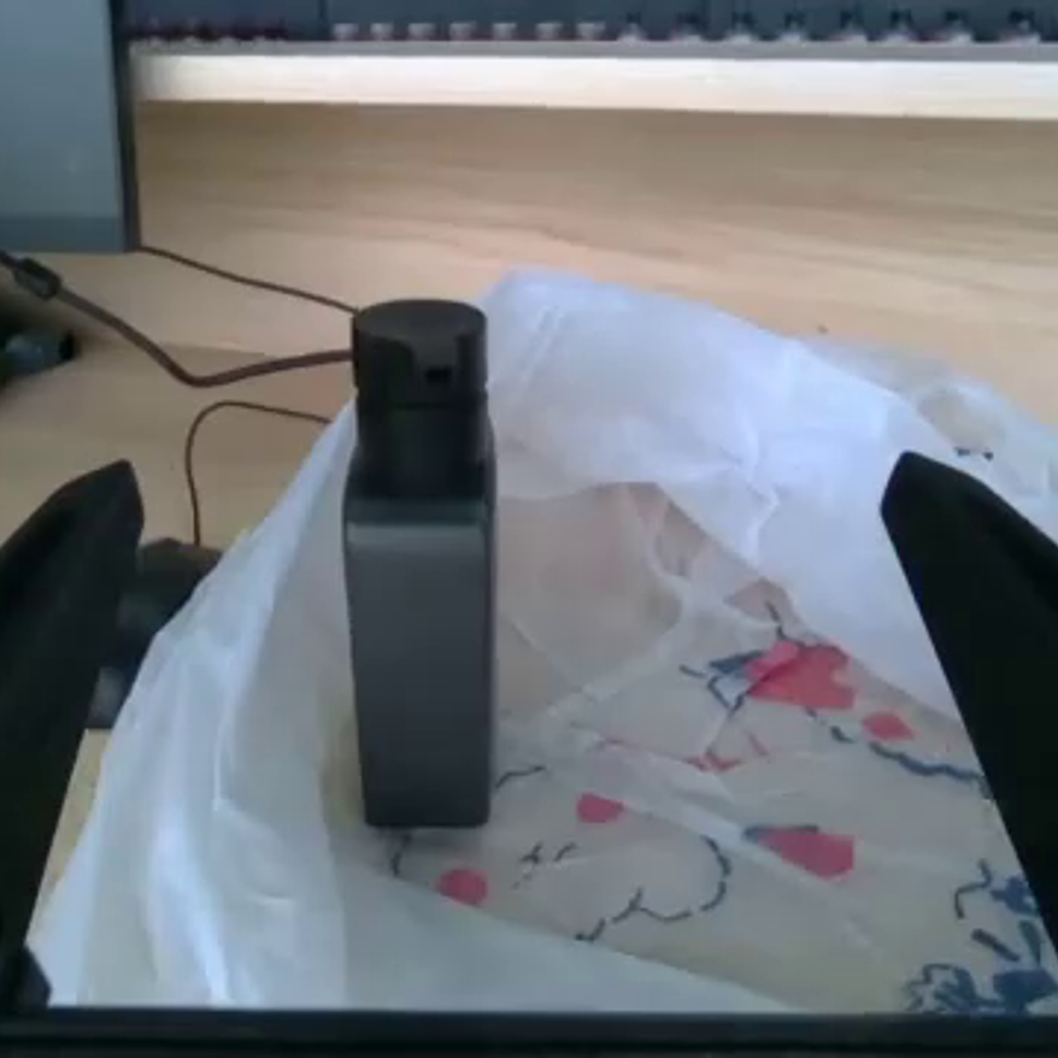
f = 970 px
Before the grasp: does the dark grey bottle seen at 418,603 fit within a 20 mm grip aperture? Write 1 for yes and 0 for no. 0
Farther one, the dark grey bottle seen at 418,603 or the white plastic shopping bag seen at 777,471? The white plastic shopping bag.
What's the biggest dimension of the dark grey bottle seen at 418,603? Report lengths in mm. About 142 mm.
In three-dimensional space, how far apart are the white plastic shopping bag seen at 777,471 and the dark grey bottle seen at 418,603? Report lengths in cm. About 18.4 cm.
